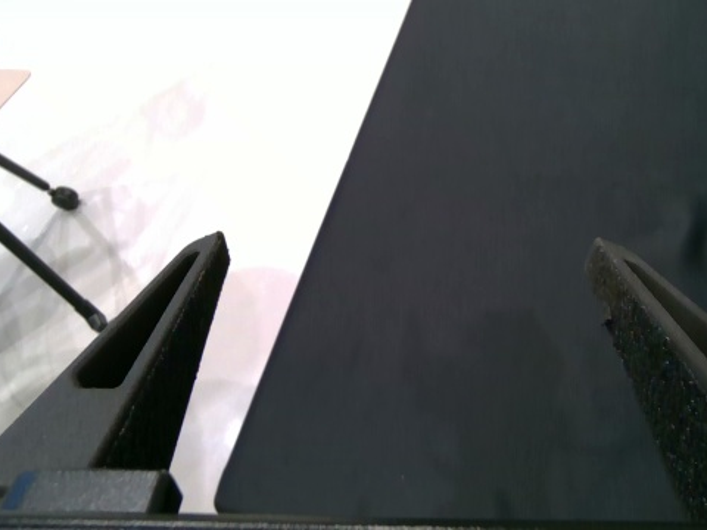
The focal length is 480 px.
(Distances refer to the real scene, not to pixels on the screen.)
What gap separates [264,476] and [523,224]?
0.330 m

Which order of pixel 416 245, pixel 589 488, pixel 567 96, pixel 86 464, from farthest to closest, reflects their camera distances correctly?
1. pixel 567 96
2. pixel 416 245
3. pixel 589 488
4. pixel 86 464

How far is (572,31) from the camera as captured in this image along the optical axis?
601mm

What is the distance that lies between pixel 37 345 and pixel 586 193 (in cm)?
166.0

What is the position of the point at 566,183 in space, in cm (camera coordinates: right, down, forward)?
(21.8, -8.4, 48.1)

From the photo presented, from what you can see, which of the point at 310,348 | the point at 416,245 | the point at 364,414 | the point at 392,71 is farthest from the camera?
the point at 392,71

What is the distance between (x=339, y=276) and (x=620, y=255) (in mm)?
375

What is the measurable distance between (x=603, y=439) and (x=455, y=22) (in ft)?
1.857

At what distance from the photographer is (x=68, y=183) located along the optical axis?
1755 millimetres

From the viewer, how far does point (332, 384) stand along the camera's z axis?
423 mm

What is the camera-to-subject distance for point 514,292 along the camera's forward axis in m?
0.430

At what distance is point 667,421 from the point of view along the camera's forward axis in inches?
3.50

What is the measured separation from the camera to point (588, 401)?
36.8cm

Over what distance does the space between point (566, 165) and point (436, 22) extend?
0.318 metres

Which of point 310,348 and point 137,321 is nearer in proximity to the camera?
point 137,321

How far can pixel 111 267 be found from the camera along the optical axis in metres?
1.511

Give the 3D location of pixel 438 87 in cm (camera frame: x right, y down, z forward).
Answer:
(10.7, -22.4, 59.8)

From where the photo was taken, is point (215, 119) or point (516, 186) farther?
point (215, 119)

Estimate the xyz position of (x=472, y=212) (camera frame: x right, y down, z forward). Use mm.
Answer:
(122, -54, 486)

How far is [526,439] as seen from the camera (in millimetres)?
365

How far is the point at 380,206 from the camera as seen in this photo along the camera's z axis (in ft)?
1.693

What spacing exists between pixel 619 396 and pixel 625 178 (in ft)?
0.739

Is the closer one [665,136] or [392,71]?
[665,136]
